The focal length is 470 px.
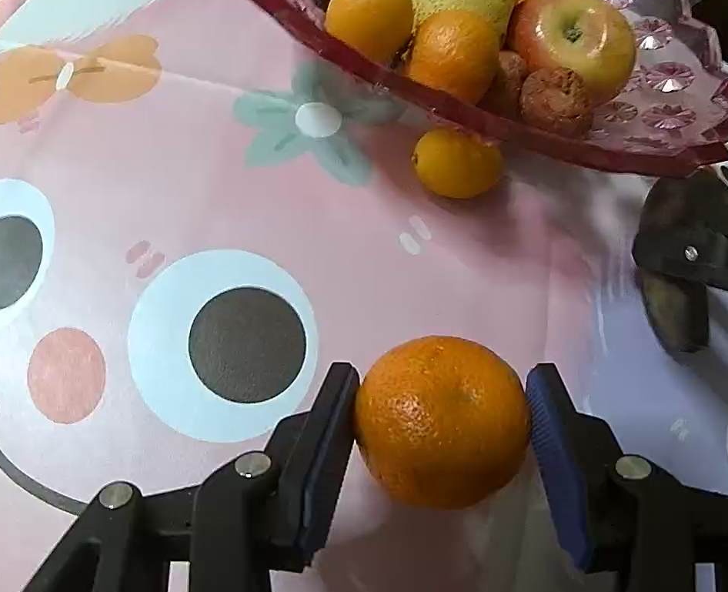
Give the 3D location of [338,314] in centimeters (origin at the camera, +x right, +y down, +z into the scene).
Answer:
(-0.9, 0.7, 17.1)

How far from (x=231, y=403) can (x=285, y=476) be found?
0.08 metres

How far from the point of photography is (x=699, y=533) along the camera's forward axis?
56 millimetres

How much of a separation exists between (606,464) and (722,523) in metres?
0.03

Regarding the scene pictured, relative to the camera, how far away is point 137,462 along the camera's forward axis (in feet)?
0.46

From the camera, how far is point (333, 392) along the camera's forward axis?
0.352ft

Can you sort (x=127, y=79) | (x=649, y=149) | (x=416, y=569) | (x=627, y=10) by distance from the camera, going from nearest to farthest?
(x=416, y=569) < (x=649, y=149) < (x=127, y=79) < (x=627, y=10)

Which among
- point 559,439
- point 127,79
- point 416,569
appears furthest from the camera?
point 127,79

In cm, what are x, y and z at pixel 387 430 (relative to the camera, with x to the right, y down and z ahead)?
(0.5, 3.0, 10.2)

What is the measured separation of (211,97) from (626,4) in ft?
0.86

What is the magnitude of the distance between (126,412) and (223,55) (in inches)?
6.71

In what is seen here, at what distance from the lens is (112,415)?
0.14 meters

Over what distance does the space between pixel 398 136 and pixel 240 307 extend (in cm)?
10.5

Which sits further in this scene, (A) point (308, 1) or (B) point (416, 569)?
(A) point (308, 1)

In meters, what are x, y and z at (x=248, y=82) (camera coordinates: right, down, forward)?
(-0.058, -0.099, 0.204)

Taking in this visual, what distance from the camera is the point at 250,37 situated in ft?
0.71

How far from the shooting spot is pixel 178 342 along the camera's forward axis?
6.21 inches

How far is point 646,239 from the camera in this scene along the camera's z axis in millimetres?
177

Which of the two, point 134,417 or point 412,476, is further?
point 134,417

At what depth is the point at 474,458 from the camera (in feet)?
0.32

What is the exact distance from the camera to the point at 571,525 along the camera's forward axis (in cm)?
6.9

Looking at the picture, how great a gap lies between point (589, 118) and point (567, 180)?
0.06m
